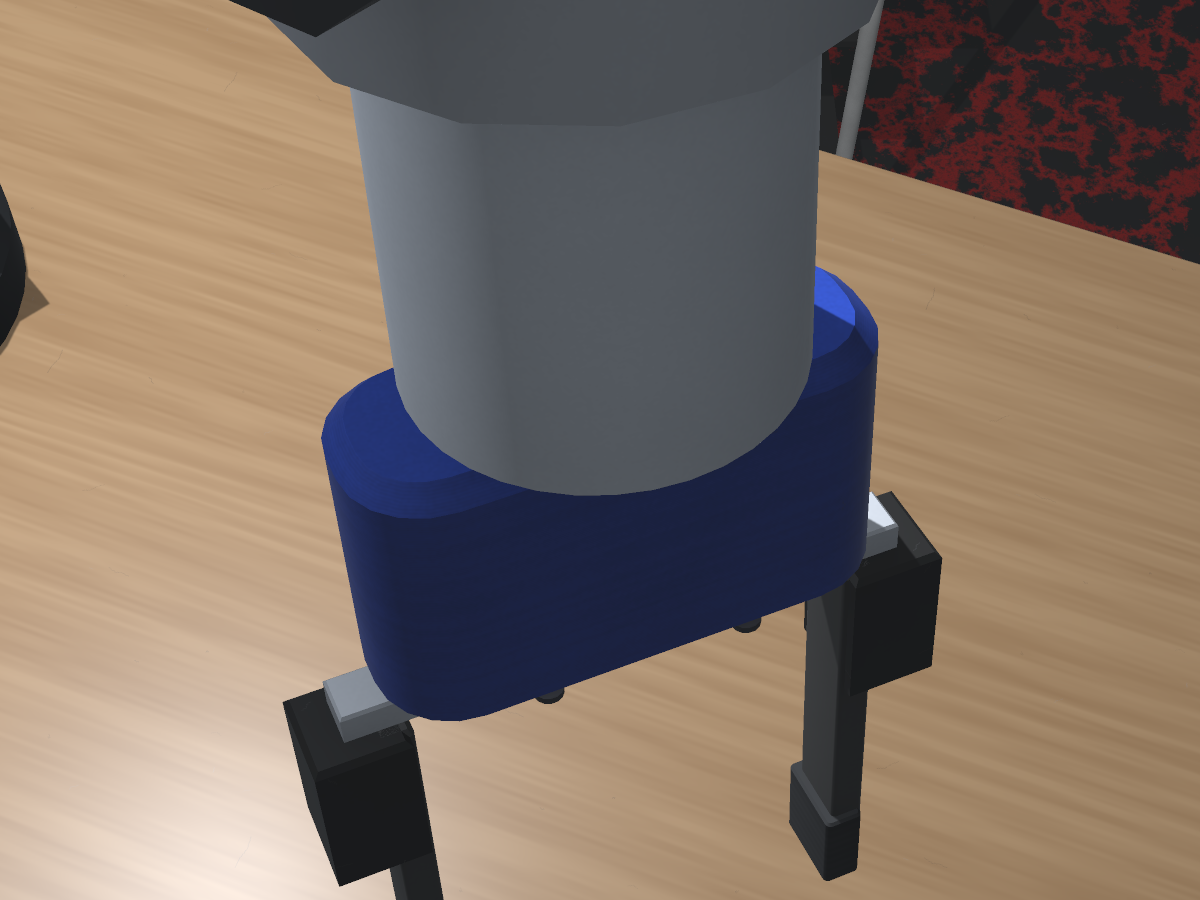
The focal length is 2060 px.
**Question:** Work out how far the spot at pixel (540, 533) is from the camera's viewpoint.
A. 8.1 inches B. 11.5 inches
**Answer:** B.

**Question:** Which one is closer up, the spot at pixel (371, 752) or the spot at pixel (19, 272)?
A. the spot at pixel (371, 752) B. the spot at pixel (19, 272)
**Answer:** A.

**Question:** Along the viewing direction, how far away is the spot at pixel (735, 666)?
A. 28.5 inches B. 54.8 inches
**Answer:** A.

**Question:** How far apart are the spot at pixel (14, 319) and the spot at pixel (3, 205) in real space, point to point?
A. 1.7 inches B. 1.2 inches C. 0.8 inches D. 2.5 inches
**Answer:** A.

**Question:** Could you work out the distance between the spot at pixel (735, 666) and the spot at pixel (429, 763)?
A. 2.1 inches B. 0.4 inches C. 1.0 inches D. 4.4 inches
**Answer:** D.

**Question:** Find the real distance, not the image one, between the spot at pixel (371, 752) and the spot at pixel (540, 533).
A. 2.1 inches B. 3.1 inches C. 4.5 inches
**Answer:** A.

